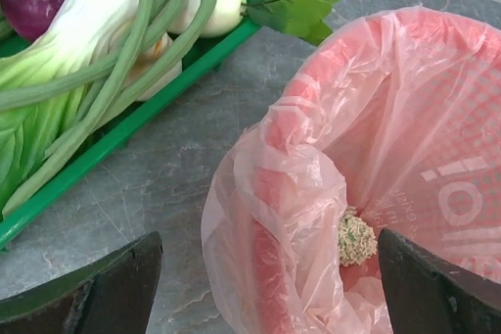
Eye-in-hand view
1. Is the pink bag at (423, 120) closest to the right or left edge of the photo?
right
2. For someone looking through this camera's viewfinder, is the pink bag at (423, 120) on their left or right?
right
